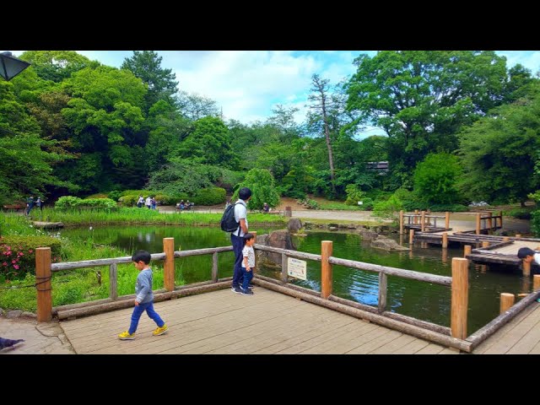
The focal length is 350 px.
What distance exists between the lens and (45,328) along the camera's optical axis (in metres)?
3.93

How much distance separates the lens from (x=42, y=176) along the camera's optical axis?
37.0 feet

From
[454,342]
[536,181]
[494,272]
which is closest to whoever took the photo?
[454,342]

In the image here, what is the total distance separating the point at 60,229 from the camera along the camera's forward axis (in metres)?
16.8

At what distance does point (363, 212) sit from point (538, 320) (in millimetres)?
22190

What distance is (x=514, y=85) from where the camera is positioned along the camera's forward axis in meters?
28.2

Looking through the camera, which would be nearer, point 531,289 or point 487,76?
point 531,289

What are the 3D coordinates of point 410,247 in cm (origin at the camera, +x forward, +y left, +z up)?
(1480, -590, -190)

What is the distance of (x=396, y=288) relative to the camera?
8.80 metres

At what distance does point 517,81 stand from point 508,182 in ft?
58.9

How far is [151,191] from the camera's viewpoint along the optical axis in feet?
89.9

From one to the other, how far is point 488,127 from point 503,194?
3228 millimetres

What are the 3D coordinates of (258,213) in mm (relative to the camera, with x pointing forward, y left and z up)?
(22422, 724, -724)

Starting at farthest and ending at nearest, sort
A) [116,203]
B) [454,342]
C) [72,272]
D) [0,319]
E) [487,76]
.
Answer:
[487,76]
[116,203]
[72,272]
[0,319]
[454,342]

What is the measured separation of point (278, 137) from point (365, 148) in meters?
8.88

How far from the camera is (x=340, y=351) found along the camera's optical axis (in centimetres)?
341

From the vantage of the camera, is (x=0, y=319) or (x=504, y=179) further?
(x=504, y=179)

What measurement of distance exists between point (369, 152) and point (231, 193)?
43.3ft

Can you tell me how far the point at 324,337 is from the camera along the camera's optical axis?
3.73 metres

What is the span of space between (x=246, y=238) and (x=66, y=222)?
621 inches

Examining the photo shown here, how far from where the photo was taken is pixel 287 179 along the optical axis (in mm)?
32000

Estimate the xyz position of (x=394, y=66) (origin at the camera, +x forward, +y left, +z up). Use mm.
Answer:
(29469, -10401, 11388)

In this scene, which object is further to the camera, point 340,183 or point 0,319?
point 340,183
